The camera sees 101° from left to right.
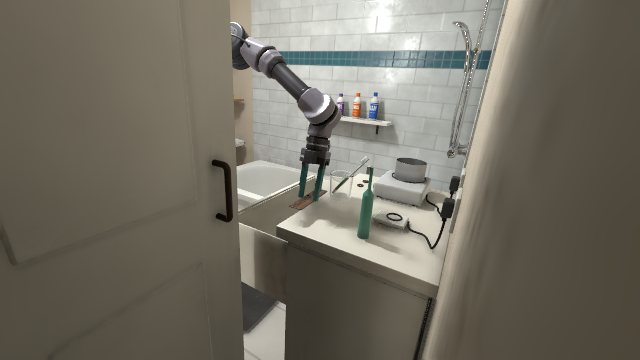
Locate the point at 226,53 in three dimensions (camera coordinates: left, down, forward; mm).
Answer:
(208, -281, 590)

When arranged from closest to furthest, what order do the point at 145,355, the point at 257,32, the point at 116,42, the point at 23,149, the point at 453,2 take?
the point at 23,149, the point at 116,42, the point at 145,355, the point at 453,2, the point at 257,32

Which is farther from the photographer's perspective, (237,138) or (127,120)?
(237,138)

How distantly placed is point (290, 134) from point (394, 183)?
4.999 feet

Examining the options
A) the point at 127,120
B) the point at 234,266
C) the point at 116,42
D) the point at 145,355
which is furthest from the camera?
the point at 234,266

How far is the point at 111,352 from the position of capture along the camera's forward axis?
1.647 ft

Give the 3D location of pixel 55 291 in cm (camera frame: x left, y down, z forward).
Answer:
(40.8, 17.2, 40.9)

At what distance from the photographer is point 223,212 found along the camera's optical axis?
68.4cm

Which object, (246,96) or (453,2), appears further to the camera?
(246,96)

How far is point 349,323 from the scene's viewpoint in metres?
0.692

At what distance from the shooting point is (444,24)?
61.34 inches

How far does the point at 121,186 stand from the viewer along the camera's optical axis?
17.95 inches

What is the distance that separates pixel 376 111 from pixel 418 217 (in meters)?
1.139

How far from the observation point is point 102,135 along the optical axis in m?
0.416

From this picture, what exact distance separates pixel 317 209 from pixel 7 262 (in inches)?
24.89

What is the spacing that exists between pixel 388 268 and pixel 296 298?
1.064ft

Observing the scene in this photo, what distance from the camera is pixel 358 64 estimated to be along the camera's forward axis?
1.864 metres

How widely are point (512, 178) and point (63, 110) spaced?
51.6 centimetres

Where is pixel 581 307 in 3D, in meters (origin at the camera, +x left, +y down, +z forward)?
(-0.029, 0.014, 0.029)

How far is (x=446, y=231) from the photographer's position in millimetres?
754

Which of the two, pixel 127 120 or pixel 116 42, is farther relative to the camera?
pixel 127 120

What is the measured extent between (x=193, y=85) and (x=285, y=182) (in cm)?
183.8

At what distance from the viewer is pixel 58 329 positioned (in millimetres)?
423
